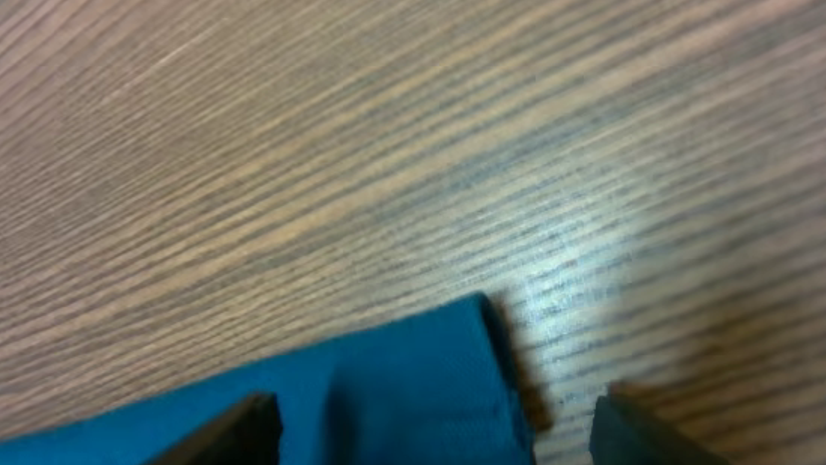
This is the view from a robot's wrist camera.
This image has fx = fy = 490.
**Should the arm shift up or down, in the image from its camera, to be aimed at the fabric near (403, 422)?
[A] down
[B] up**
A

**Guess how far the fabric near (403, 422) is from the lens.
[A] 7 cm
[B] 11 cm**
B

